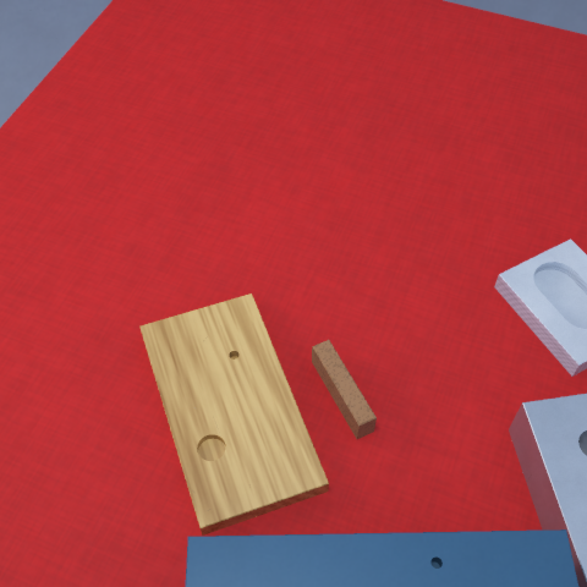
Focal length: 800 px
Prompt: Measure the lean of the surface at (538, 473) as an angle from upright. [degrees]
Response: roughly 0 degrees

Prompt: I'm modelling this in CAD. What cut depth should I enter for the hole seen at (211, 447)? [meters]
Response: roughly 0.006 m

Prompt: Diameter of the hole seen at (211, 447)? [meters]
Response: roughly 0.018 m

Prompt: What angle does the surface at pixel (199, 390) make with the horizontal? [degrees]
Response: roughly 0 degrees

